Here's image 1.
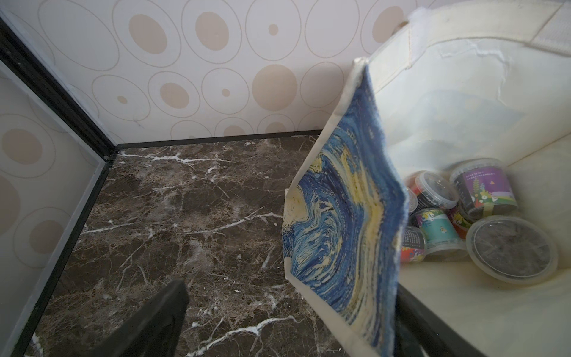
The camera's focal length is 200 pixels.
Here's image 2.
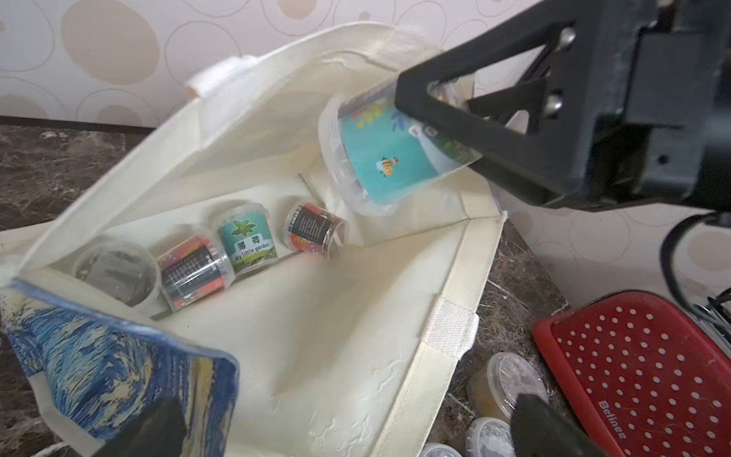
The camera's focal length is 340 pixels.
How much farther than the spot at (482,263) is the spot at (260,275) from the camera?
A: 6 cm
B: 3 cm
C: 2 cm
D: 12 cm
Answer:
D
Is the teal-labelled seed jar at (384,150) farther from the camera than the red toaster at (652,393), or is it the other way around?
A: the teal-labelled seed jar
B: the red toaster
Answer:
B
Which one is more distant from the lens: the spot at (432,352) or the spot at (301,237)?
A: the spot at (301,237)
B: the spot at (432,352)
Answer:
A
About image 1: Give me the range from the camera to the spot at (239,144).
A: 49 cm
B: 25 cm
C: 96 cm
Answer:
A
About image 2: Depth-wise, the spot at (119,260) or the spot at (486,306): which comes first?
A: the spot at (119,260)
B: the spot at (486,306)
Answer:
A
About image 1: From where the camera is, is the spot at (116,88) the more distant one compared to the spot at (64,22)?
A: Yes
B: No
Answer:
A
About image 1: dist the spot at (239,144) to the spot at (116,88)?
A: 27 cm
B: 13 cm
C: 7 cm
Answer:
A
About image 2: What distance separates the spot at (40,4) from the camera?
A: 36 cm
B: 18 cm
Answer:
A
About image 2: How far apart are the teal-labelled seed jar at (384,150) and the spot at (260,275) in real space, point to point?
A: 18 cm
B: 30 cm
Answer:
B
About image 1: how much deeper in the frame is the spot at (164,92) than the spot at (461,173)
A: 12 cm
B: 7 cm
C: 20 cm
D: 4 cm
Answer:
A
